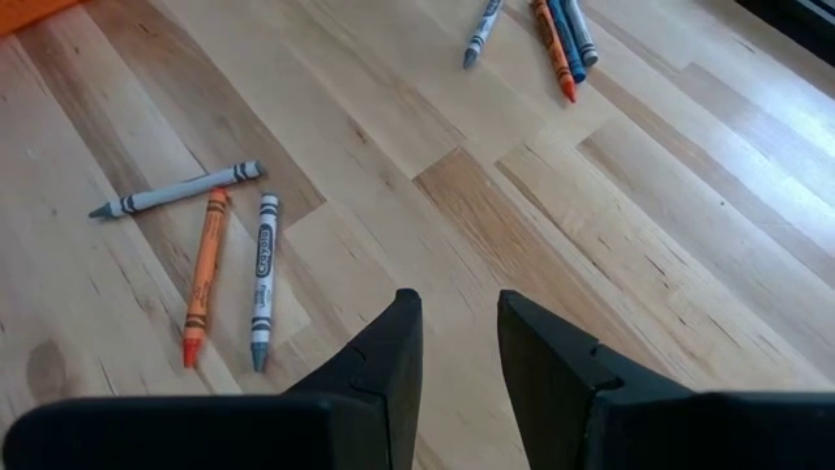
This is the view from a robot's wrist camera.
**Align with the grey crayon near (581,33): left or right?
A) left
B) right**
B)

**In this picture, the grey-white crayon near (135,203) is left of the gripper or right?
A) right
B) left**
B)

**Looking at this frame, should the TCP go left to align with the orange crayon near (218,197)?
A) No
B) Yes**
B)

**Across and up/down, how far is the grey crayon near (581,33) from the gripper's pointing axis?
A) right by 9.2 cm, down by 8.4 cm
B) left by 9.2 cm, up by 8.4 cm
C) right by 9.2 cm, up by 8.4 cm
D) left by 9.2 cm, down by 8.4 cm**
C)

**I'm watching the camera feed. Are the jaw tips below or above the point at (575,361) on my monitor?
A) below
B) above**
B)

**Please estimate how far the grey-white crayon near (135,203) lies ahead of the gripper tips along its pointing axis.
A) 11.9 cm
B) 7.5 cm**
A)

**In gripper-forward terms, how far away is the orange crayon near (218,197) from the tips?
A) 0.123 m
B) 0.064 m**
A)

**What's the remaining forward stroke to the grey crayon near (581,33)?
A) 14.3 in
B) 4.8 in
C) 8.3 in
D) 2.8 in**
C)

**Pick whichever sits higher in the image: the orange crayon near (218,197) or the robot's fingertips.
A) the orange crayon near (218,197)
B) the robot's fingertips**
A)

